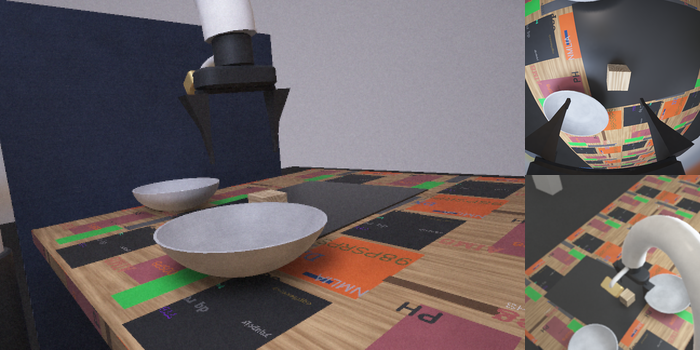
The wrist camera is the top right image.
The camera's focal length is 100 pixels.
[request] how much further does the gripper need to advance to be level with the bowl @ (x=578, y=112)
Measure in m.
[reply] 0.095 m
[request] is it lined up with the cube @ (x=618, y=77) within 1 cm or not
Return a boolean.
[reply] false
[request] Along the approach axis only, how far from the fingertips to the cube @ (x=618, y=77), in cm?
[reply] 6.0 cm
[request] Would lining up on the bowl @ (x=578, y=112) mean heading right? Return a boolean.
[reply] false
